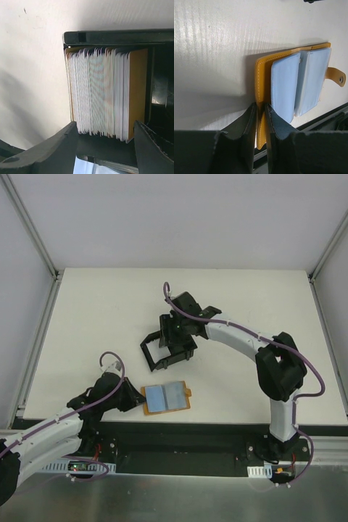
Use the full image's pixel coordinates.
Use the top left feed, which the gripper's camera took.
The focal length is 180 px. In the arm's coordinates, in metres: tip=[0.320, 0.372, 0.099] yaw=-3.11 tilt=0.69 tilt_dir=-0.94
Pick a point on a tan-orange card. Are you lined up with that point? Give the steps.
Tan-orange card: pixel (137, 91)
Where the gripper would land, going straight down: (117, 113)
Gap right in the image ≈ 0.013 m
Gap up in the image ≈ 0.019 m
Image right, in the arm's axes = (cos(yaw), sin(yaw)) = (cos(-3.11), sin(-3.11)) = (-1.000, -0.032)
Image up, in the arm's axes = (-sin(yaw), cos(yaw)) = (0.032, -1.000)
Move = gap right * image right + gap up * image up = 0.013 * (-1.000, -0.032) + 0.019 * (0.032, -1.000) = (-0.012, -0.019) m
Goal = tip + move = (0.320, 0.372) + (-0.012, -0.019) = (0.308, 0.353) m
Distance to move = sqrt((-0.012)^2 + (-0.019)^2) = 0.022 m
Lined up (within 0.02 m)? 0.022 >= 0.02, so no
